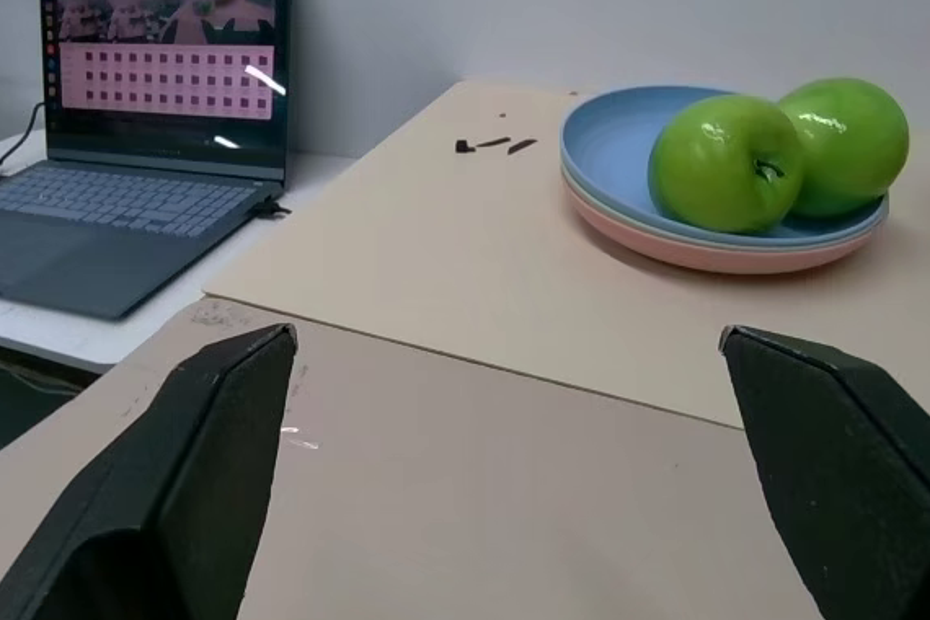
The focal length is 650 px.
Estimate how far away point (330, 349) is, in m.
0.306
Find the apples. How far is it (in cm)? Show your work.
Position in the image: (774, 155)
Edges: (650, 163), (805, 163)
Apparent size = 805 − 650 = 155 px
Real size ≈ 7.5 cm
Distance = focal length × real size ÷ apparent size = 650 × 7.5 ÷ 155 = 31.5 cm
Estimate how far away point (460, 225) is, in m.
0.397
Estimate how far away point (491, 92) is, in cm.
60.1
